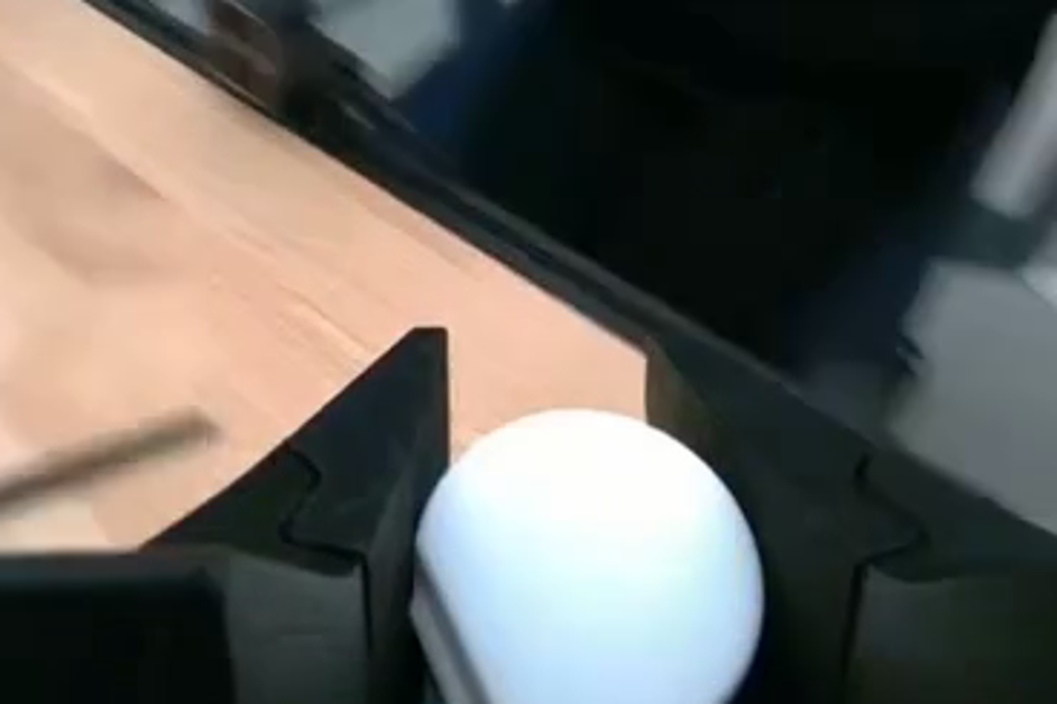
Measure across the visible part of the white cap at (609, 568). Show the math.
Real size ≈ 2.7 cm
Opposite edges: (420, 568), (759, 568)
Size in the image = 759 - 420 = 339 px
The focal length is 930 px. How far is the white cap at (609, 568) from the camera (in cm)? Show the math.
Depth = focal length · real size / size in the image = 930 · 2.7 / 339 = 7.4 cm
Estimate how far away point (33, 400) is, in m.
0.296
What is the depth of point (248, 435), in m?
0.285
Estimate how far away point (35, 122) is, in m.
0.401
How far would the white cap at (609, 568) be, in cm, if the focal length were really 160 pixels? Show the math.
Depth = focal length · real size / size in the image = 160 · 2.7 / 339 = 1.3 cm
